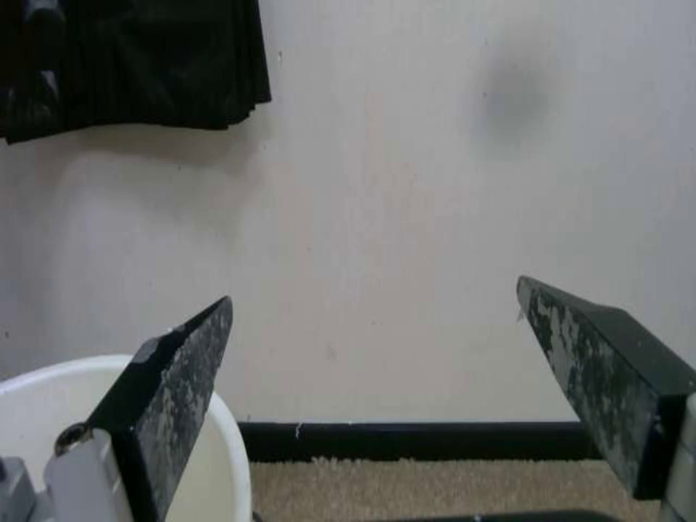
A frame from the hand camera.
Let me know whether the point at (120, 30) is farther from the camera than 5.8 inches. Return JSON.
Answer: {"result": true}
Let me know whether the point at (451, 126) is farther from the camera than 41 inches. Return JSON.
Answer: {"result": false}
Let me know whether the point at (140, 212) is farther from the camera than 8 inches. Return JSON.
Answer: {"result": true}
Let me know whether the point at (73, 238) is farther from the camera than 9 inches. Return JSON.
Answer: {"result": true}
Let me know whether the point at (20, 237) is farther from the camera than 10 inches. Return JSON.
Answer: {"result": true}
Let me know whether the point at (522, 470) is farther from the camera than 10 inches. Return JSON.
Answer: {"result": true}
